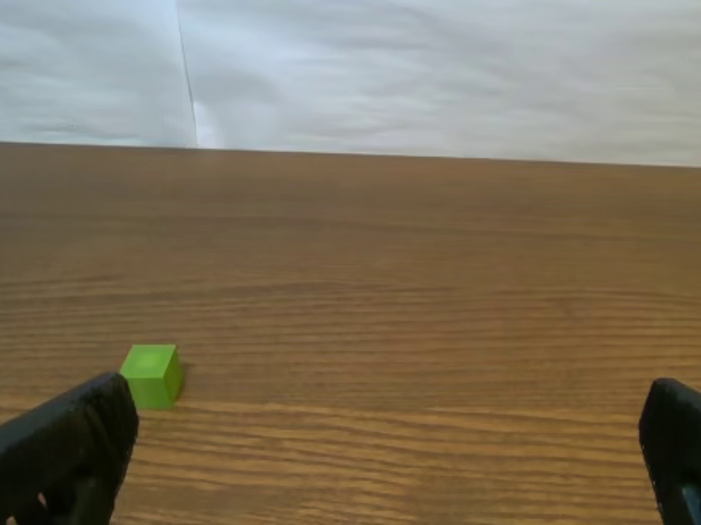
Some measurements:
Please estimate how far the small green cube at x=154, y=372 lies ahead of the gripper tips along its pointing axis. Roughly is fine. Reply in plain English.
Around 152 mm forward.
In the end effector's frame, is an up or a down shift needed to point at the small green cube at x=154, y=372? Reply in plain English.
It's down.
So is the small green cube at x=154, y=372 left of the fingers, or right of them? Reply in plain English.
Hmm, left.
